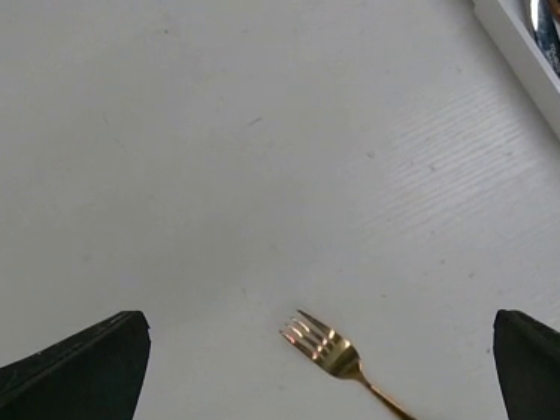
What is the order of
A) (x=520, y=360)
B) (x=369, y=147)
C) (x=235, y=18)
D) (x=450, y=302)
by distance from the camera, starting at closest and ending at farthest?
(x=520, y=360) < (x=450, y=302) < (x=369, y=147) < (x=235, y=18)

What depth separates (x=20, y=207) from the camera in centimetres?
43.6

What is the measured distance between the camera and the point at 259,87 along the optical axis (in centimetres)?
41.1

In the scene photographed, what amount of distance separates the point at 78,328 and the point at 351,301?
19.1 cm

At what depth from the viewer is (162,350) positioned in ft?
1.302

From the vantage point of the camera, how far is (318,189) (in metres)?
0.390

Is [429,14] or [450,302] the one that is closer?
[450,302]

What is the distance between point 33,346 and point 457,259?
0.297 metres

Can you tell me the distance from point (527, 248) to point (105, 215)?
0.285 meters

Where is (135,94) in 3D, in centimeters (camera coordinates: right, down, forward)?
(-10.1, -8.0, 43.0)

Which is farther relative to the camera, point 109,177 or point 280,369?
point 109,177

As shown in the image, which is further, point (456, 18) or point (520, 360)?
point (456, 18)

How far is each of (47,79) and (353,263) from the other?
25.9 centimetres

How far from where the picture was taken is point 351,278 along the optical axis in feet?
1.234

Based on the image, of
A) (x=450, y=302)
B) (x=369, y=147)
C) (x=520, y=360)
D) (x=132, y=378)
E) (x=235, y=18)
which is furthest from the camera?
(x=235, y=18)

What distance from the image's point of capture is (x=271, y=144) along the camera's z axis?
1.320 feet

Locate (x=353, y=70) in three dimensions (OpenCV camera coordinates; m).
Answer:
(0.050, -0.093, 0.398)

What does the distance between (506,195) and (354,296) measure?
0.117m

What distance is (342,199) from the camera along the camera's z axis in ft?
1.266

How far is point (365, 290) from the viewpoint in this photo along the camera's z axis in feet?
1.224

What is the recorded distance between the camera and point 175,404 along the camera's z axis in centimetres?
38.9

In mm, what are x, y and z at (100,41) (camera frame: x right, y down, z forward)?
(-127, -120, 443)

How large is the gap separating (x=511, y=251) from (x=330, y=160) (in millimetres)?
131
